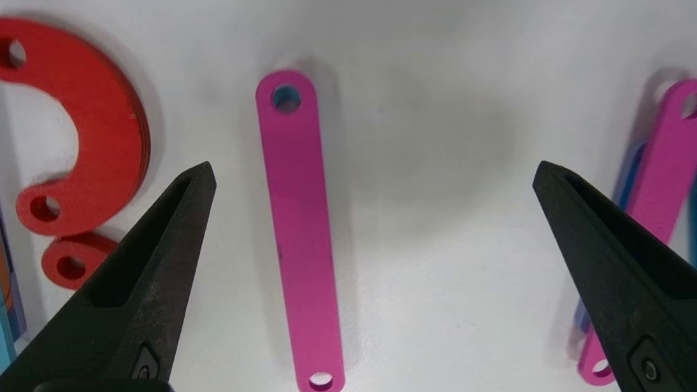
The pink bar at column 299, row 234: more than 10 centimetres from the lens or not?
Yes
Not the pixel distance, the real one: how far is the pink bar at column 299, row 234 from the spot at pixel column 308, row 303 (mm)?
Roughly 28 millimetres
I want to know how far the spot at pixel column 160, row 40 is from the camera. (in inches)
Roughly 5.3 inches
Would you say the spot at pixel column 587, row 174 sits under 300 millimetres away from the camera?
Yes
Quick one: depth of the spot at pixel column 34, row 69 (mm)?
Roughly 125 millimetres
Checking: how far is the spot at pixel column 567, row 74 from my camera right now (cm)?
Roughly 14.9 centimetres
